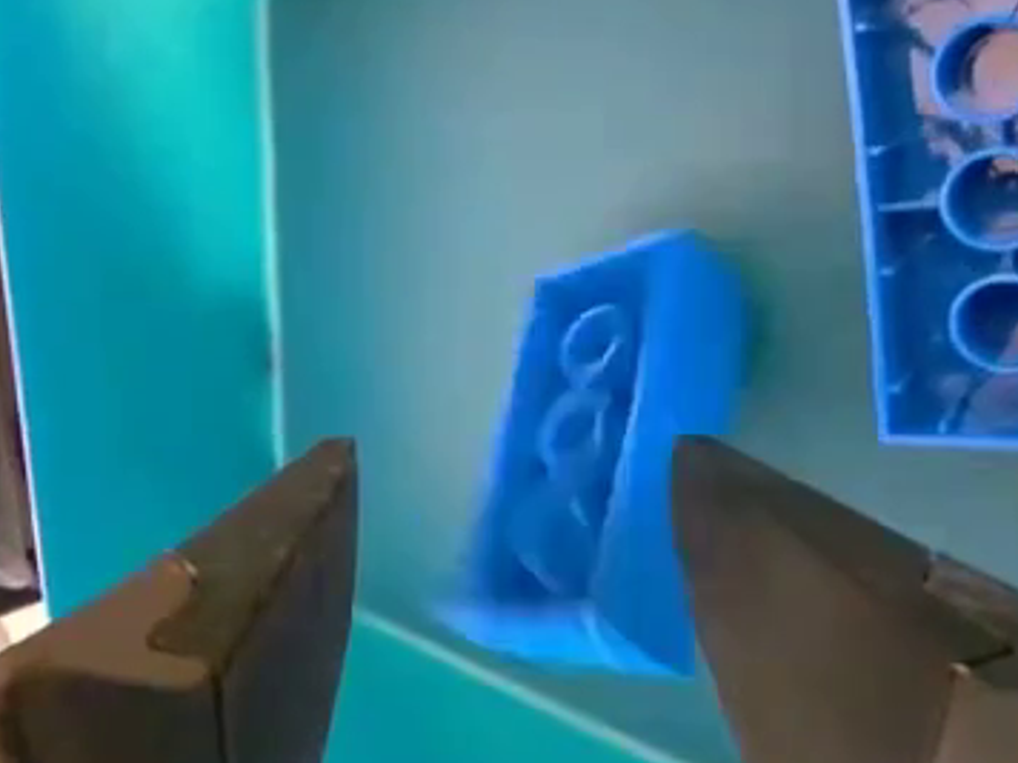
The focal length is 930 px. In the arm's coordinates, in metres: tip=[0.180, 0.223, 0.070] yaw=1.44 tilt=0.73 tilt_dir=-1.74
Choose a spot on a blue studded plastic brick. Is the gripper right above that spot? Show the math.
Blue studded plastic brick: at (996, 21)
Going straight down, the gripper lands at: (731, 336)
Error right in the image ≈ 0.031 m
Error up in the image ≈ 0.050 m
Image right, in the arm's axes = (cos(yaw), sin(yaw)) = (cos(1.44), sin(1.44)) = (0.130, 0.991)
Image up, in the arm's axes = (-sin(yaw), cos(yaw)) = (-0.991, 0.130)
Move = error right × image right + error up × image up = 0.031 × (0.130, 0.991) + 0.050 × (-0.991, 0.130) = (-0.046, 0.037) m
Target = tip + move = (0.180, 0.223) + (-0.046, 0.037) = (0.134, 0.260) m
Length of the move = √((-0.046)² + 0.037²) = 0.059 m
Lined up (within 0.02 m)? 0.059 ≥ 0.02, so no
